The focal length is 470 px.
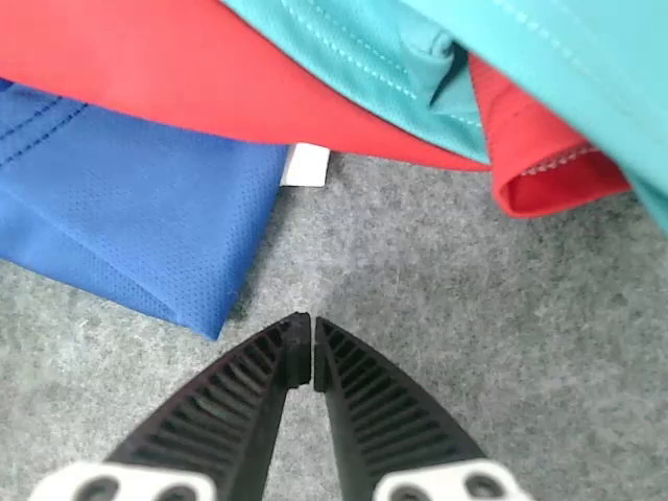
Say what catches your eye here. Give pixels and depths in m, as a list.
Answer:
- white tag [308, 166]: 0.136 m
- teal shirt [397, 53]: 0.120 m
- red shirt [137, 73]: 0.120 m

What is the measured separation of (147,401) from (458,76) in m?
0.130

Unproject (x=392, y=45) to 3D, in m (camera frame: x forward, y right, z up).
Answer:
(0.119, 0.012, 0.052)

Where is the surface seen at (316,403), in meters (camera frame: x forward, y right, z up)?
(0.137, -0.008, -0.044)

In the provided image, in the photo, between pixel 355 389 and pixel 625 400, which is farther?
pixel 625 400

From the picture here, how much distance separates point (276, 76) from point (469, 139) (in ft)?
0.168

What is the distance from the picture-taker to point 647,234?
0.416ft

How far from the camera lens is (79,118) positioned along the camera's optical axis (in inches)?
5.68

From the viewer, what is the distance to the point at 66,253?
0.138 m

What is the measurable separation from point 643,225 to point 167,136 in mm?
138

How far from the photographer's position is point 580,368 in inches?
4.99

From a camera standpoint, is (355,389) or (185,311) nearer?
(355,389)

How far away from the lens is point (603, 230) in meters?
0.129

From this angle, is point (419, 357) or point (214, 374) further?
point (419, 357)

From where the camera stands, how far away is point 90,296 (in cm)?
15.2

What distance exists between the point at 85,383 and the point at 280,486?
0.229ft

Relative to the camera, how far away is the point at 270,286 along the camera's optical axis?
142mm

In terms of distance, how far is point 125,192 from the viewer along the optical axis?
0.455ft
